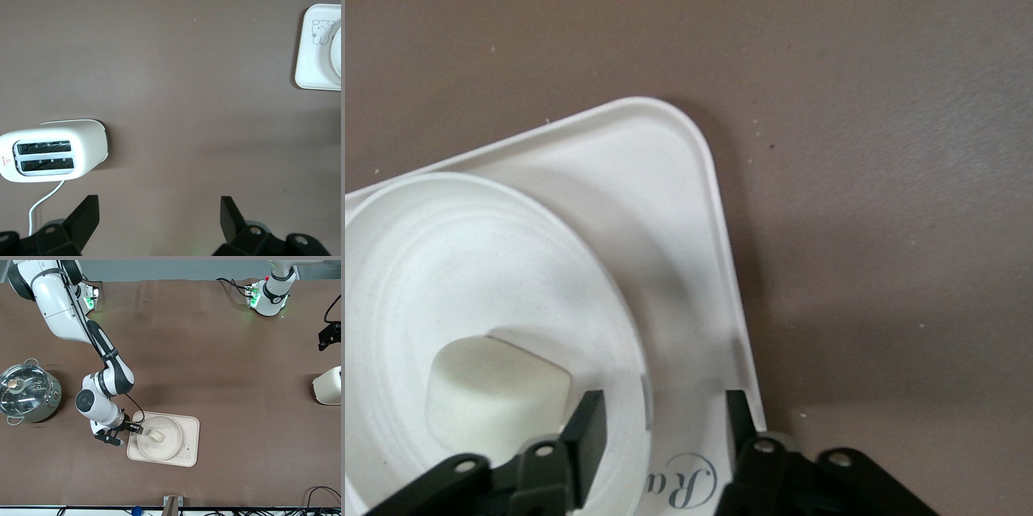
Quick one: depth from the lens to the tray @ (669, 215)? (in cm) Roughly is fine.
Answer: 18 cm.
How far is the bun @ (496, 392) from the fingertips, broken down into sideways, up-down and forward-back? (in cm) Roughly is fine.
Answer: Left 7 cm, up 0 cm, forward 1 cm.
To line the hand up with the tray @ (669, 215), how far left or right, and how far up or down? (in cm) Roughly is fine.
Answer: Right 0 cm, up 8 cm.
